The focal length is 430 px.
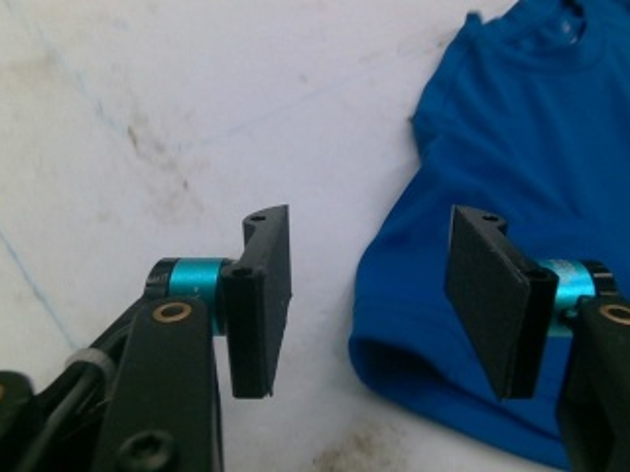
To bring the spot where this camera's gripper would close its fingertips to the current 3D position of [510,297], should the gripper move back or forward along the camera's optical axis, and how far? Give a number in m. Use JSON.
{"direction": "back", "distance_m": 0.031}

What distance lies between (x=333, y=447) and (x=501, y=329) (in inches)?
2.81

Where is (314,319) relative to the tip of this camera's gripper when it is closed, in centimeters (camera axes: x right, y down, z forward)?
(-1.5, 2.7, 3.9)

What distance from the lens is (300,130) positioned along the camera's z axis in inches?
7.78

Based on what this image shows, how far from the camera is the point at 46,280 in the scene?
0.14 metres

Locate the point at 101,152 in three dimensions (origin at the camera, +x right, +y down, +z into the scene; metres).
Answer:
(-0.086, -0.034, 0.175)

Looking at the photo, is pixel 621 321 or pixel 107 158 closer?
pixel 621 321

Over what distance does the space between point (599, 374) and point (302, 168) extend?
0.467 feet

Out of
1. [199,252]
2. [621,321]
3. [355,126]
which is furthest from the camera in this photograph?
[355,126]

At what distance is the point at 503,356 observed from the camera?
0.271 feet

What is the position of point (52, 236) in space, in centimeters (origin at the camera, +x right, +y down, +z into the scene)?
(-9.2, 0.0, 15.3)

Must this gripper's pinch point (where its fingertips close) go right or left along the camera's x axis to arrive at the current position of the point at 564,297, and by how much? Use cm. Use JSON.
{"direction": "right", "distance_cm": 3.2}

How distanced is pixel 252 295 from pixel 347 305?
3.14 inches

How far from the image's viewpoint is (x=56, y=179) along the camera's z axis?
0.17 metres

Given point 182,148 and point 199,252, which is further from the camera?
point 182,148

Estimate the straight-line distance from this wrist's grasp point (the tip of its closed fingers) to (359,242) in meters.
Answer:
0.06

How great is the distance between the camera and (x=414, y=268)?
0.17 m

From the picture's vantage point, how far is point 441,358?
147mm

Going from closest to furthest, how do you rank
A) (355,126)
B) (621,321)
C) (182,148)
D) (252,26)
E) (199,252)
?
(621,321) < (199,252) < (182,148) < (355,126) < (252,26)

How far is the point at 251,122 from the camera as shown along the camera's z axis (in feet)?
0.64

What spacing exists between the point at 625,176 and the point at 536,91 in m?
0.07

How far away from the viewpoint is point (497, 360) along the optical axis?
0.279ft

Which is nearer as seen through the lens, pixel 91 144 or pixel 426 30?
pixel 91 144

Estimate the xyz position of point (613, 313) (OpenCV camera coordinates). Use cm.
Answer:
(5.0, 1.3, 7.0)

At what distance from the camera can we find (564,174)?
0.667ft

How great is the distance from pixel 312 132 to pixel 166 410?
16.2cm

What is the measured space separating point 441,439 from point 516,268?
8.0cm
